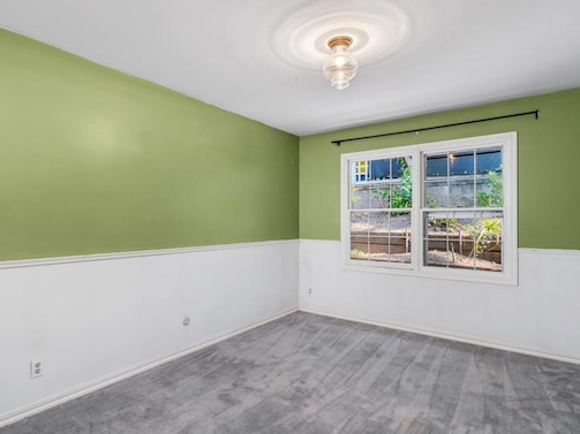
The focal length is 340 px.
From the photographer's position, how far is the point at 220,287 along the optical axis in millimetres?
3878

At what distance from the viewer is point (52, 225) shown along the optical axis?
2403 millimetres

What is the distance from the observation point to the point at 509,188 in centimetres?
385

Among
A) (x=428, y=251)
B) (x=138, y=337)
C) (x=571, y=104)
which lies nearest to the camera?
(x=138, y=337)

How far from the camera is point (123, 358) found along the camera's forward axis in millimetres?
2848

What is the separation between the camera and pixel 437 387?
9.47 ft

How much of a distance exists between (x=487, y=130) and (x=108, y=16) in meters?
3.77

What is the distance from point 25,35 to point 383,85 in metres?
2.90

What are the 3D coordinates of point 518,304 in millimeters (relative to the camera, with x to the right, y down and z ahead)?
(2350, 913, 3781)

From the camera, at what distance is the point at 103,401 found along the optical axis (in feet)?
8.01

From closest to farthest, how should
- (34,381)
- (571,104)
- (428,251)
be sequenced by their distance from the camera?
(34,381) < (571,104) < (428,251)

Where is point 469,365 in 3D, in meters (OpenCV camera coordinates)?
(1.66, 1.39, 3.35)

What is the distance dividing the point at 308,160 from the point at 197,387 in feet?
11.5

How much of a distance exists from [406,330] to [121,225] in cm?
347

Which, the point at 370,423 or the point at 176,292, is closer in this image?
the point at 370,423

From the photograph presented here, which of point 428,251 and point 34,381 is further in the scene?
point 428,251

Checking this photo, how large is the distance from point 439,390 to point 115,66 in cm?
372

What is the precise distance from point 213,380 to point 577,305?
3.48 metres

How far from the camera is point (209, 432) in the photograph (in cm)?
215

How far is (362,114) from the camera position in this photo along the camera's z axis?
4.24m

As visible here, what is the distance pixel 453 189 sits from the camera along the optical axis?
4.22 meters

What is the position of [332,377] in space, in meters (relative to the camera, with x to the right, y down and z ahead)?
(0.36, 1.39, 3.00)
